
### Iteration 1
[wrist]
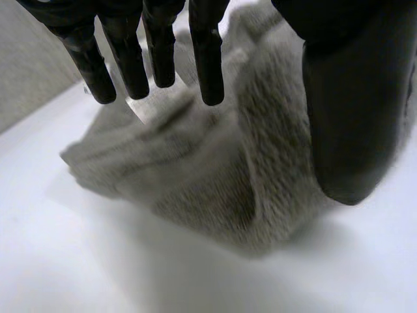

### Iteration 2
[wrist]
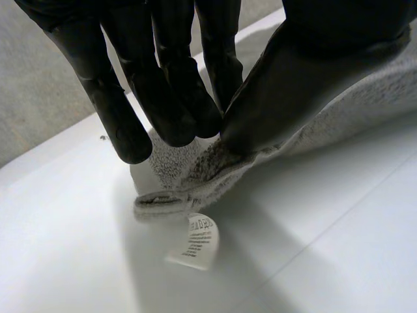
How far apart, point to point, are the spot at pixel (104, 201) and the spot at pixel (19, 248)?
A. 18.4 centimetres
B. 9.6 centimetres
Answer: B
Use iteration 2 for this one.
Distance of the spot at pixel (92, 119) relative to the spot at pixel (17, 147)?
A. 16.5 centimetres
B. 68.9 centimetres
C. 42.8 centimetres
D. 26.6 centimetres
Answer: A
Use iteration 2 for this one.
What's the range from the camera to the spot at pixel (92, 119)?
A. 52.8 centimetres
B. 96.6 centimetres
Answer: A
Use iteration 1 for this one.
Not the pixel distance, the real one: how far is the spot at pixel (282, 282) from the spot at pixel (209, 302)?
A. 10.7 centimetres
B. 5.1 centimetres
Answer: B
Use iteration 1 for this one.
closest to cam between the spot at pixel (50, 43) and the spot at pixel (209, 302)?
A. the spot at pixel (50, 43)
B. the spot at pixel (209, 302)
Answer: B
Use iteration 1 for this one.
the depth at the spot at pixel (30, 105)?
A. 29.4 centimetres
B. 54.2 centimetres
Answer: B
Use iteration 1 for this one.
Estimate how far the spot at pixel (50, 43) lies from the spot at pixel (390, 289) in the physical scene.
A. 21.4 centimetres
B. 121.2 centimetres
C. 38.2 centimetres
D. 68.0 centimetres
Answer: D
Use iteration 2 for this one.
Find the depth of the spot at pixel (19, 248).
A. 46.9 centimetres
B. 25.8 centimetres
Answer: B
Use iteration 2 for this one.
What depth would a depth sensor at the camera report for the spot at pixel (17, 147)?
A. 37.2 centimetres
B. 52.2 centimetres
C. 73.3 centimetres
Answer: B
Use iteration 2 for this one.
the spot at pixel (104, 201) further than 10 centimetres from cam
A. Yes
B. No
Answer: A
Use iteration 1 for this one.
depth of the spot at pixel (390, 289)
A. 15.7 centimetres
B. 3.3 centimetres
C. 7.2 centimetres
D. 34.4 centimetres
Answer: A
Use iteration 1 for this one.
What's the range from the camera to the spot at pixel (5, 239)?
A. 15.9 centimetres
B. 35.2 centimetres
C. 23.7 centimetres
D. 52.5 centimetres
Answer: C
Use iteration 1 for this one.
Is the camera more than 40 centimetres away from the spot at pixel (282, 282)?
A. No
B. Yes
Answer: A
